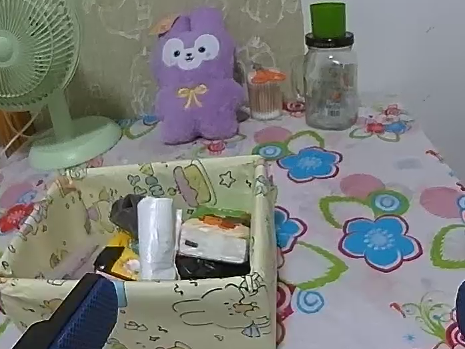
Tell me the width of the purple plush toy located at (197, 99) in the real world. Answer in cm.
The purple plush toy located at (197, 99): about 12.3 cm.
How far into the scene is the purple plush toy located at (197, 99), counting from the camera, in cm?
Close to 59.2 cm.
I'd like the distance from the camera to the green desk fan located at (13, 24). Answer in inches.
It's 16.9 in away.
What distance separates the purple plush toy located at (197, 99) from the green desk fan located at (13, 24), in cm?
Roughly 29.2 cm in a straight line.
